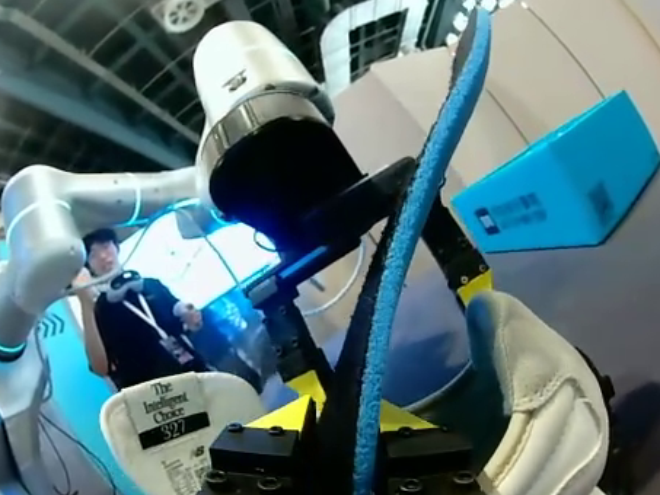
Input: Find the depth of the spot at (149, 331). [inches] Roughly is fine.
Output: 44 in
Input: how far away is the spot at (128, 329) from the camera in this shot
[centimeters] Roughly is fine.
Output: 108 cm
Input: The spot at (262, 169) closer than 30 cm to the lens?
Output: yes
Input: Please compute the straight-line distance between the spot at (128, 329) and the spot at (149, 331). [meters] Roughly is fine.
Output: 0.10 m
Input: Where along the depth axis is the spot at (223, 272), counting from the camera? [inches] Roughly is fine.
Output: 70 in
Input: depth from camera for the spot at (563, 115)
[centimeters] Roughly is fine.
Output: 160 cm
